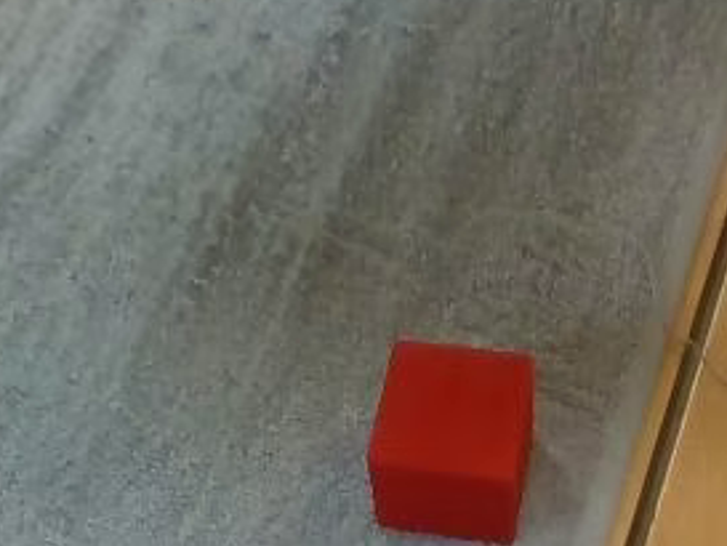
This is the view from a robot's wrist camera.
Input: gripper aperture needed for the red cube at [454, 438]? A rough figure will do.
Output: About 42 millimetres.
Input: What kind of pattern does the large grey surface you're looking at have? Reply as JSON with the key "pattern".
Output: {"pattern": "streaked"}
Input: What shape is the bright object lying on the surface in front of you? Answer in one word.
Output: Cube
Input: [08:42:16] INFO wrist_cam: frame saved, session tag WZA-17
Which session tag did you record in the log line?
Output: Session tag WZA-17
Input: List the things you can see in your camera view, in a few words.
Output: Red cube, grey streaked surface, tan edge
